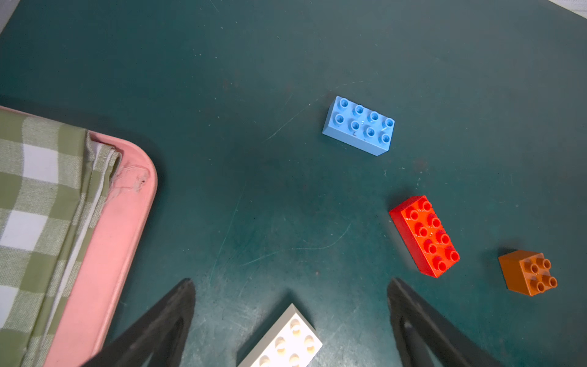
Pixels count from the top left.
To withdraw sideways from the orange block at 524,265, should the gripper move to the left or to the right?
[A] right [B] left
B
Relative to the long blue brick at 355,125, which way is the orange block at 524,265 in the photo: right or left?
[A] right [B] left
A
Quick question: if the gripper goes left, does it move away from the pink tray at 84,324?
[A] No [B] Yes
A
